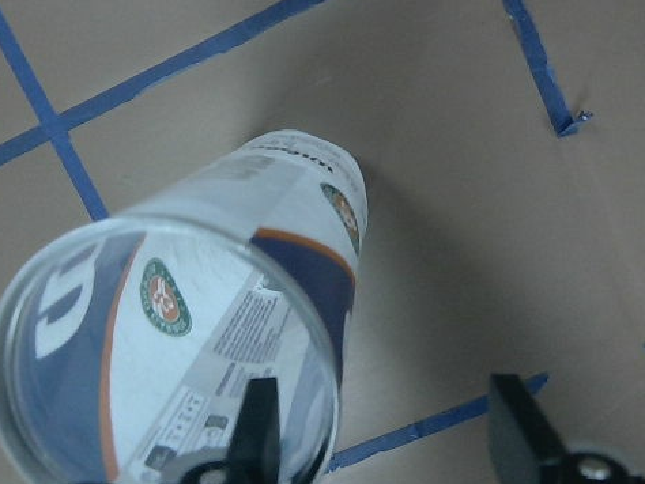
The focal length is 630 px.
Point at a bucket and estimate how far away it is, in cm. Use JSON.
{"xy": [158, 320], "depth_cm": 21.8}
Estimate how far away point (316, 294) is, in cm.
16.0
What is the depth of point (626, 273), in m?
0.329
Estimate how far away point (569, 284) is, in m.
0.333
